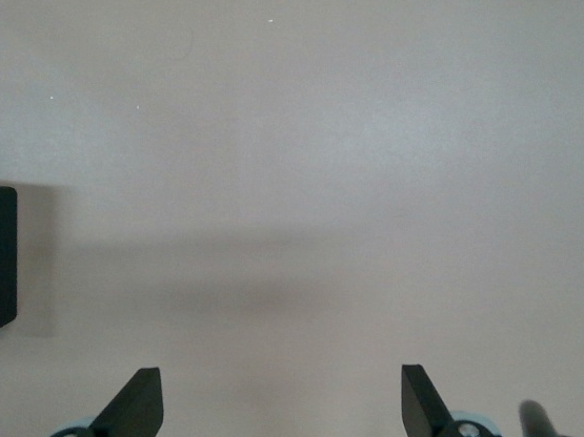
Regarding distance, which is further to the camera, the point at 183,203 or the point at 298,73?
the point at 183,203

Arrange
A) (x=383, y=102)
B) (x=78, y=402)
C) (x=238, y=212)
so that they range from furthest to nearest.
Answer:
(x=78, y=402)
(x=238, y=212)
(x=383, y=102)

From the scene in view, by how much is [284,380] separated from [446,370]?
263 mm

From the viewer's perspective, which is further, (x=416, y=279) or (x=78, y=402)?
(x=78, y=402)

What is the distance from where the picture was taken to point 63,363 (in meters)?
0.700

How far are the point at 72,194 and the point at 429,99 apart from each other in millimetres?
578

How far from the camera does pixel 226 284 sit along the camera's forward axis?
65.7cm

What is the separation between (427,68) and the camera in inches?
23.27

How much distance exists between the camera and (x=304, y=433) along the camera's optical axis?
673 millimetres

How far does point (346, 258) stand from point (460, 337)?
22.0 cm

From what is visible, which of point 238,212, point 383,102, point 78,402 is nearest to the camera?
point 383,102

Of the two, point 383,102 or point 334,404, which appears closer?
point 383,102

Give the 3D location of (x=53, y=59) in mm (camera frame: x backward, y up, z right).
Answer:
(-644, 247, -369)

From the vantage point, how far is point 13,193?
0.650 metres

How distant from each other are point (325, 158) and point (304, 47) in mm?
166

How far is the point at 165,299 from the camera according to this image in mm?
670

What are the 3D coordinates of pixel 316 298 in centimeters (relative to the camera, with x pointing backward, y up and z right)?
(-64.5, -12.8, 3.9)

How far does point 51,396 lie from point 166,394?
0.676 feet

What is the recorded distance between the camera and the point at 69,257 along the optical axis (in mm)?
677

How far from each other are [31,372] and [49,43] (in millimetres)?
544

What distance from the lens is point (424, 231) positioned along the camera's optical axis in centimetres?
61.7

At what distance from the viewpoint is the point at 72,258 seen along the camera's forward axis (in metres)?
0.677

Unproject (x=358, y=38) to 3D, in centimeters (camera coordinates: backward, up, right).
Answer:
(-59.6, 26.5, 9.8)
